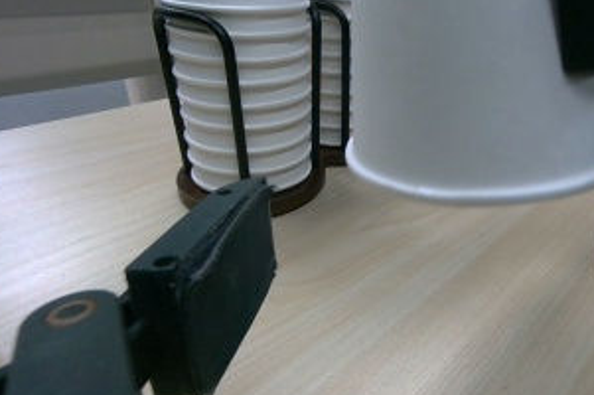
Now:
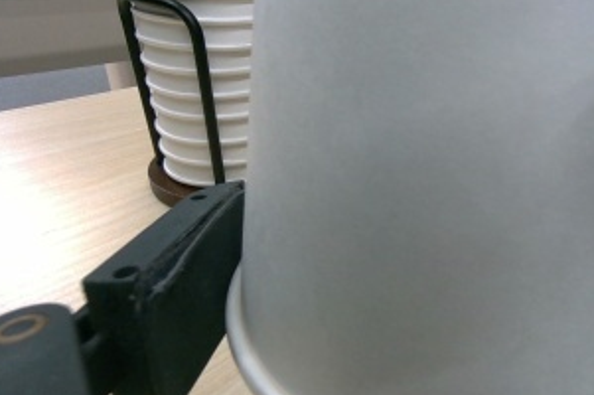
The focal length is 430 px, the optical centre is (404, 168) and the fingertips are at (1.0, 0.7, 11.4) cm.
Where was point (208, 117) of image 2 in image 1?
[236, 127]
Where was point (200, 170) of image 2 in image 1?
[227, 178]
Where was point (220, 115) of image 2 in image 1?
[247, 125]
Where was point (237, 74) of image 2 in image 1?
[265, 86]
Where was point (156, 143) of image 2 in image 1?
[185, 152]
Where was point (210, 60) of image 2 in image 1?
[239, 72]
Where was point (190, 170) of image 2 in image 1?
[217, 179]
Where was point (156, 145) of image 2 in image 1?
[185, 154]
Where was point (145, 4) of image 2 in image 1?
[178, 20]
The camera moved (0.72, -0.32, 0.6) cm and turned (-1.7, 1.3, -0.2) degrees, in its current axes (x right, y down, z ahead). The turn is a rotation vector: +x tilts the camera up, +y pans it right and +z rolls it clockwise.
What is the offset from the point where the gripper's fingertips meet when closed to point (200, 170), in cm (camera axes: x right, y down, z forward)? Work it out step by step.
In image 1: (227, 178)
Lens distortion: small
Without the rotation = (227, 178) rotated by (1.7, -1.3, 0.2) degrees = (216, 165)
Disparity in x = 216 − 200 = 16 px
Pixels from centre = 216 − 404 = -188 px
Depth = (focal length × move right − pixels from centre × move ahead) / disparity = (430 × 0.72 − (-188) × 0.6) / 16 = (309.6 − (-112.8)) / 16 = 422.4 / 16 = 26.4 cm
Right of the camera = (x − centre x) × depth / focal length = (200 − 404) × 26.4 / 430 = -12.5 cm
Down from the camera = (y − centre y) × depth / focal length = (170 − 168) × 26.4 / 430 = 0.1 cm
From the fingertips = (right, down, depth) − fingertips = (-12.5, 0.1, 26.4) − (1.0, 0.7, 11.4) = (-13.5, -0.6, 15.0) cm
Is that point where the fingertips would close? no
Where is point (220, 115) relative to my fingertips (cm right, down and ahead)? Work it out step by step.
In image 1: (247, 125)
Lens distortion: small, but there's too little parallax to triangulate reliably
Estimated depth ≈ 25.0 cm
Right of the camera = (x − centre x) × depth / focal length = (220 − 404) × 25.0 / 430 = -10.7 cm
Down from the camera = (y − centre y) × depth / focal length = (115 − 168) × 25.0 / 430 = -3.1 cm
From the fingertips = (right, down, depth) − fingertips = (-10.7, -3.1, 25.0) − (1.0, 0.7, 11.4) = (-11.7, -3.8, 13.6) cm
Is that point where the fingertips would close? no
